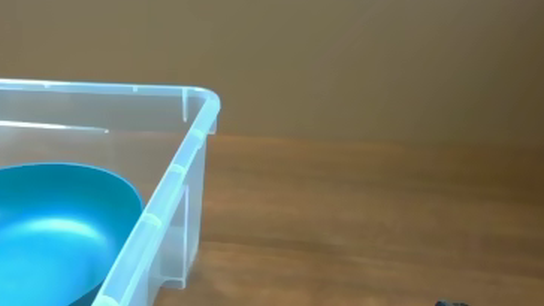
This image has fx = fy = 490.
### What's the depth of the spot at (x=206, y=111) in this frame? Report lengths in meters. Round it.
Roughly 0.35 m from the viewpoint.

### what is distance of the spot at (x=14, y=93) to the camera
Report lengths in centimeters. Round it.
Its depth is about 39 cm.

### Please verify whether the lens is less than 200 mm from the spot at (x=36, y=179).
No

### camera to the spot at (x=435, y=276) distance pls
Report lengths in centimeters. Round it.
The depth is 41 cm.

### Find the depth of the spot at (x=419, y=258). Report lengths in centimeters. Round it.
Roughly 43 cm.

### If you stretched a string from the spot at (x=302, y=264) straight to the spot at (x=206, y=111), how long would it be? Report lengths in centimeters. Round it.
Around 15 cm, point to point.

